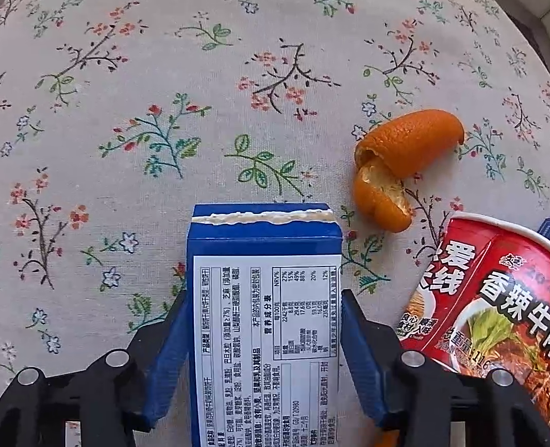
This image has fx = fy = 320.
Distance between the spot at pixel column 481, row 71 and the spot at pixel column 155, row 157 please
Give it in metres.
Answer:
Estimated: 0.250 m.
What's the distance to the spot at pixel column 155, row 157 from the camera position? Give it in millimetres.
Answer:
It's 145 mm away.
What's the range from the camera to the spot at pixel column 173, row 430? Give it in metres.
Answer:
The camera is 0.120 m from the spot at pixel column 173, row 430.
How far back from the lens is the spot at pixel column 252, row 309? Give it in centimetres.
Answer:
Close to 11.0 cm.
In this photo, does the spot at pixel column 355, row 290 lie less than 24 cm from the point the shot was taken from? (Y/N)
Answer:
Y
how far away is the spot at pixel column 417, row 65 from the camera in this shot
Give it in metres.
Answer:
I'd estimate 0.184 m.
